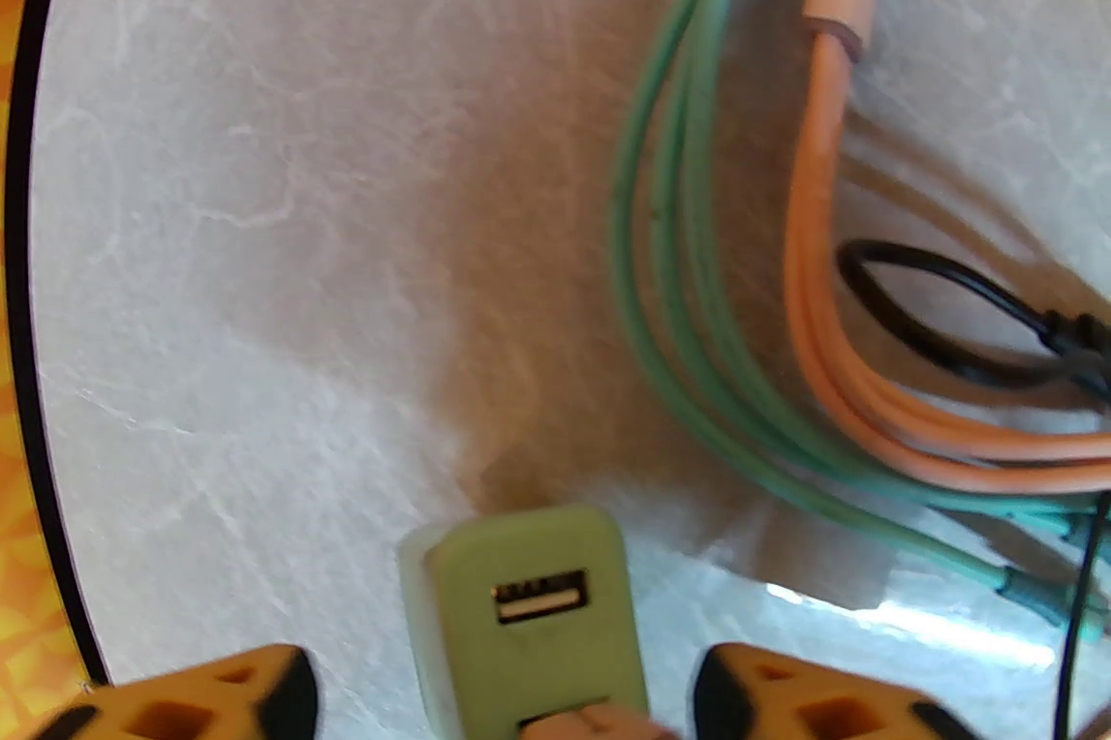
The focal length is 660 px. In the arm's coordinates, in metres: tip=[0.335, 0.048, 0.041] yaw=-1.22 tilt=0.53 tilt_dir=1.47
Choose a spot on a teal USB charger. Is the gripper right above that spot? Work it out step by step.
Teal USB charger: at (518, 603)
Going straight down, the gripper lands at: (451, 645)
Gap right in the picture ≈ 0.010 m
Gap up in the picture ≈ 0.011 m
Picture right, in the arm's axes = (cos(yaw), sin(yaw)) = (cos(-1.22), sin(-1.22)) = (0.344, -0.939)
Picture up, in the arm's axes = (-sin(yaw), cos(yaw)) = (0.939, 0.344)
Move = gap right · picture right + gap up · picture up = 0.010 · (0.344, -0.939) + 0.011 · (0.939, 0.344) = (0.014, -0.006) m
Goal = tip + move = (0.335, 0.048) + (0.014, -0.006) = (0.349, 0.042) m
Distance to move = √(0.014² + (-0.006)²) = 0.015 m
Lined up (within 0.02 m)? 0.015 < 0.02, so yes
